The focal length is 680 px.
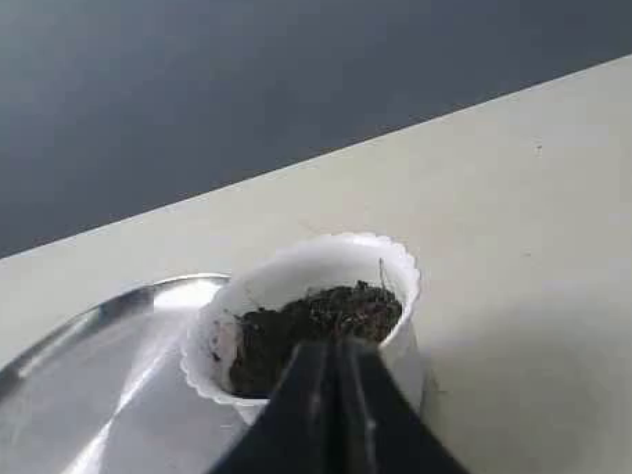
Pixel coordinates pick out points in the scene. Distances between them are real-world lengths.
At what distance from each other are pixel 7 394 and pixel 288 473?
512mm

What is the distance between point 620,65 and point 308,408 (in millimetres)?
620

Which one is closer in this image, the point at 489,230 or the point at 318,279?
the point at 318,279

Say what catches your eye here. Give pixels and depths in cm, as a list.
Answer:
- pot (315, 305): 38.8 cm
- plate (65, 416): 49.2 cm

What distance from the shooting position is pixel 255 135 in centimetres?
100.6

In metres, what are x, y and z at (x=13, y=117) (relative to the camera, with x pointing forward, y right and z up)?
(1.020, -0.444, 0.177)

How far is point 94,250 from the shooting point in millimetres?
710

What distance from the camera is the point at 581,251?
42.8cm

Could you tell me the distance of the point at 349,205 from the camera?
59.0cm

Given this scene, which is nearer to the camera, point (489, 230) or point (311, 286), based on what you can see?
point (311, 286)

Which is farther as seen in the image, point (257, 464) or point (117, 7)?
point (117, 7)

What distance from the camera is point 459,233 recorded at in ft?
1.62

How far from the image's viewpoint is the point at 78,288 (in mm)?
654

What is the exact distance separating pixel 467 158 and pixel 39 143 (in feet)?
2.35

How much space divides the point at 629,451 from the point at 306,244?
19.1 centimetres

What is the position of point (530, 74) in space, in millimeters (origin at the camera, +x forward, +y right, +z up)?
(933, 297, 226)

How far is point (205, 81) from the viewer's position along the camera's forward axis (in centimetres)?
96.5

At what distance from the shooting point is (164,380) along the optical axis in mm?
482
